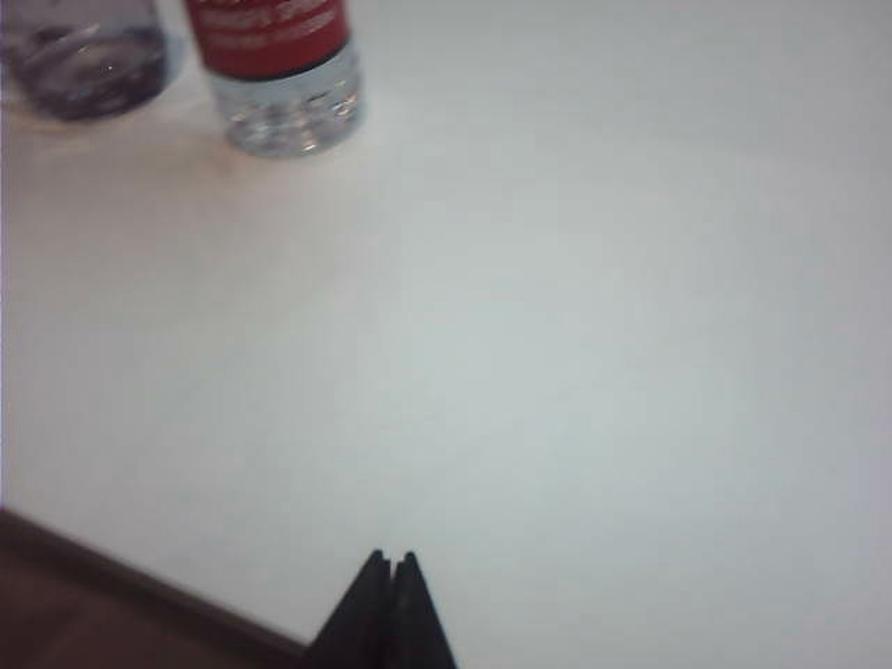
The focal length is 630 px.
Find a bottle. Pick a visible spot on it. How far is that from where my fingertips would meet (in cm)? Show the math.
Where the fingertips would meet: at (394, 579), depth ≈ 9.6 cm
Bottle: at (280, 59), depth ≈ 22.8 cm
Ahead = object depth − fingertip depth = 22.8 − 9.6 = 13.2 cm
Right of the fingertips ≈ -5.3 cm
Down from the fingertips ≈ -13.5 cm
Total distance = √(ahead² + right² + down²) = √(13.2² + (-5.3)² + (-13.5)²) = 19.6 cm
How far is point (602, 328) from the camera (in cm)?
20.6
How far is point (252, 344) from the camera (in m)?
0.206
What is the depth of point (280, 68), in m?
0.231
